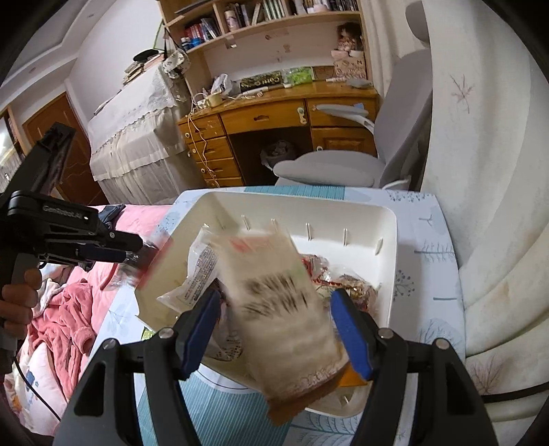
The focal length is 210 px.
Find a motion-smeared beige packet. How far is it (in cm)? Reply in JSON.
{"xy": [285, 309], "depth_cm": 10.8}
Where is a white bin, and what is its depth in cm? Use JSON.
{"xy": [391, 220], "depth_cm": 23.7}
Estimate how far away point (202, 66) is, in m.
1.13
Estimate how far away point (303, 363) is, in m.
0.10
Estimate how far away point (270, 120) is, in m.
0.98
